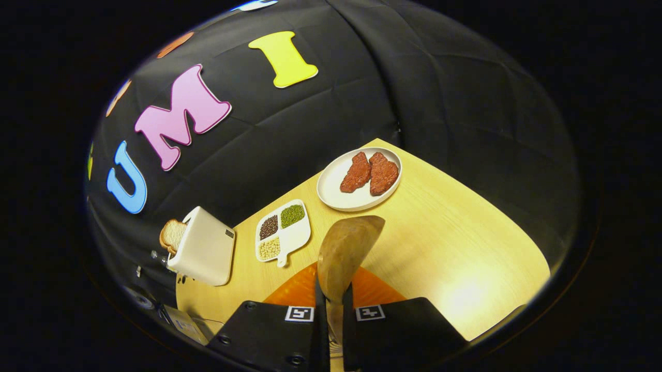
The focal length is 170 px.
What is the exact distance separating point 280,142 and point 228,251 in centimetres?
44.4

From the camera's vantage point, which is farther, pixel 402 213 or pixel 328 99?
pixel 328 99

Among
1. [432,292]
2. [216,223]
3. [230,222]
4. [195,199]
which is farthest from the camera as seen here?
[230,222]

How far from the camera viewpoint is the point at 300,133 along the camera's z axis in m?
0.564

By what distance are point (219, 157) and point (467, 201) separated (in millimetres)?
694

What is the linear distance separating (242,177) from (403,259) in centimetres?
56.2

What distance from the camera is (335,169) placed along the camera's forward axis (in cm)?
46.2

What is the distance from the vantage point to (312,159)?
0.636 metres

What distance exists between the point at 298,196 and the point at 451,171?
0.732m

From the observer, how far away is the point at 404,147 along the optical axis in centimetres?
81.4

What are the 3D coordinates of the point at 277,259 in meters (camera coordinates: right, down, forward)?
(-0.111, 0.163, 0.304)

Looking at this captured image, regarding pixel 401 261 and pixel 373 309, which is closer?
pixel 373 309

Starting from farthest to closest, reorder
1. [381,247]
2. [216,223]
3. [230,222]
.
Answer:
1. [230,222]
2. [216,223]
3. [381,247]

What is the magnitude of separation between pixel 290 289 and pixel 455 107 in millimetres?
756

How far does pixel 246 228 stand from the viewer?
0.461m

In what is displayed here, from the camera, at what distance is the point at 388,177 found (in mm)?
330

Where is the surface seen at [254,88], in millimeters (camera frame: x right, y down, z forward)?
(-256, -385, 405)

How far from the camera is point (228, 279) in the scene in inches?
12.47

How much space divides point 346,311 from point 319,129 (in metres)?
0.624

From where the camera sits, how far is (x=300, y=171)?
24.98 inches

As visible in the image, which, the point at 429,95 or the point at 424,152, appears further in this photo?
the point at 424,152

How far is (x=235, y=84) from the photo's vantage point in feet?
1.188

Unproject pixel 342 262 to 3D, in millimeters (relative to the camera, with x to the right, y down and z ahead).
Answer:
(6, 48, 89)
